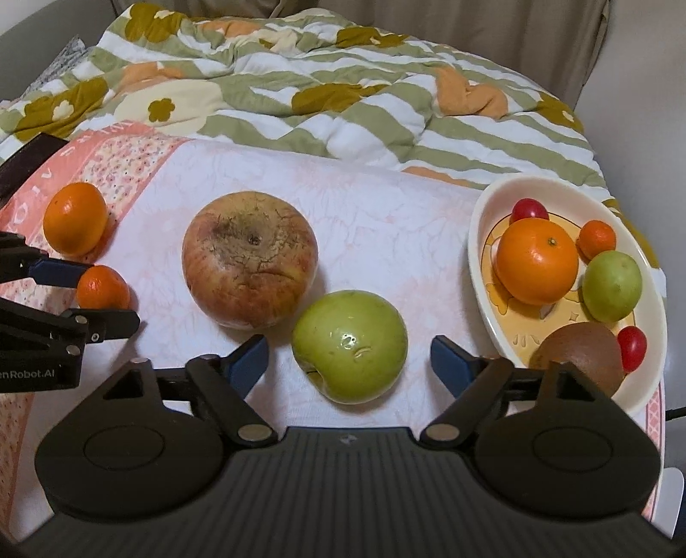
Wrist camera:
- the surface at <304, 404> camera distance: 16 centimetres.
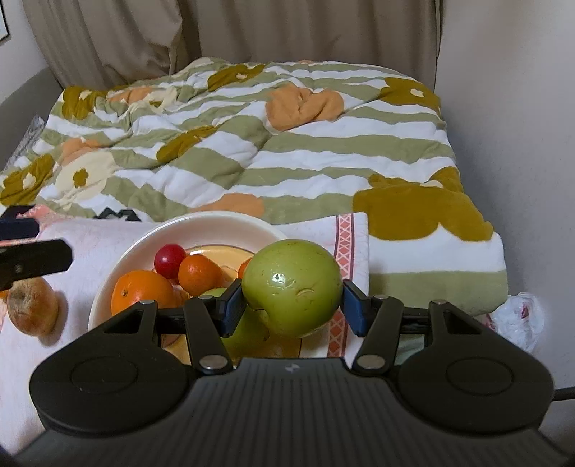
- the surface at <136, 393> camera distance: 4 centimetres.
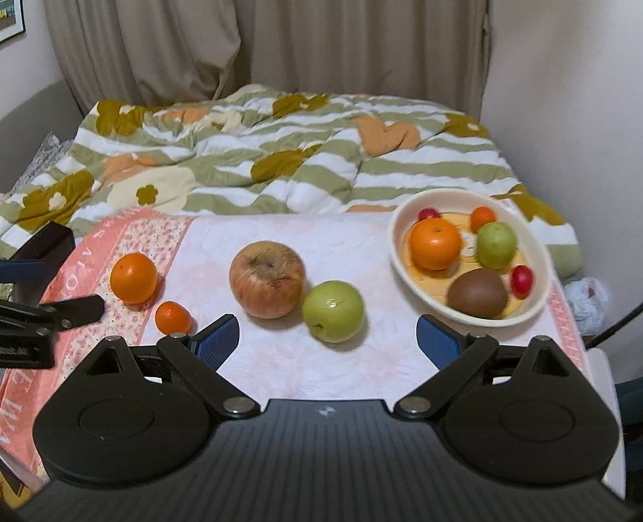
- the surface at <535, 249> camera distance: 30 centimetres.
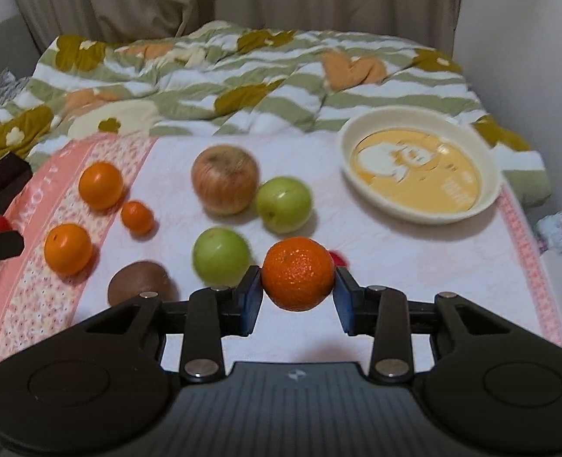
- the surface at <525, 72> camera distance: 68 centimetres.
